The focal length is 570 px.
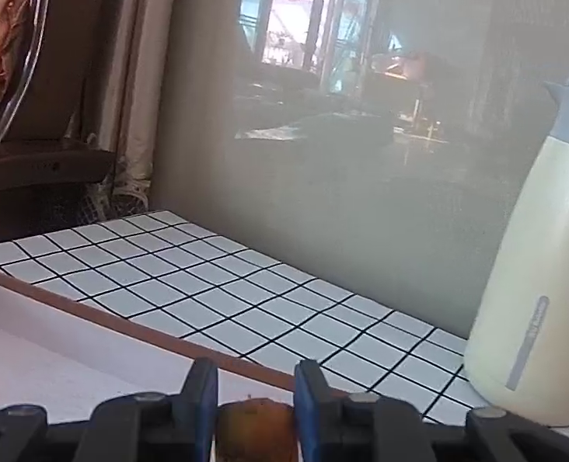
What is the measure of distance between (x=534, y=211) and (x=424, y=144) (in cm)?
19.2

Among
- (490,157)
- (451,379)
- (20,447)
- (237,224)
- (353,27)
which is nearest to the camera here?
(20,447)

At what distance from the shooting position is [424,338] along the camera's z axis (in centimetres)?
53.0

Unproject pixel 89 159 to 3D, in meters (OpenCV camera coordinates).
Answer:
(-0.243, -0.090, 0.697)

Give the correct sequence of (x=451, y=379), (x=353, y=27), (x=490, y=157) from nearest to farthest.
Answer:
(x=451, y=379) < (x=490, y=157) < (x=353, y=27)

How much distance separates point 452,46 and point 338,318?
294 mm

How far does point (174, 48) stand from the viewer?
749 mm

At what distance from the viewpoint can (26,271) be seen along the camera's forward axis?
0.499 metres

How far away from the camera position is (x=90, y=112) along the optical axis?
2.463 ft

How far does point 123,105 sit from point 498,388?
57.6 centimetres

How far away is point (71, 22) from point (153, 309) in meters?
0.397

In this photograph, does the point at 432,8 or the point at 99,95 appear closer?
the point at 432,8

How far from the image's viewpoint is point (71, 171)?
675 millimetres

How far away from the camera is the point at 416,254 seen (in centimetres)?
60.3

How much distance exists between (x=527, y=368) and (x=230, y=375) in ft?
0.739

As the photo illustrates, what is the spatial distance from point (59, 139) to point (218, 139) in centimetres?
20.7

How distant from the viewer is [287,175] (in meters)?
0.681

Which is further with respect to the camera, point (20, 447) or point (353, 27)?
point (353, 27)

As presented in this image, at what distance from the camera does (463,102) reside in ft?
1.817

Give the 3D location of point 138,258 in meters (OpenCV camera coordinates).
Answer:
(-0.149, 0.028, 0.585)

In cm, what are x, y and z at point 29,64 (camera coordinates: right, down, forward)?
(-30.8, -20.4, 63.8)

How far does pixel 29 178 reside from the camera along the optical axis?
61.8 centimetres

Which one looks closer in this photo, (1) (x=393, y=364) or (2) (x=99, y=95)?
(1) (x=393, y=364)
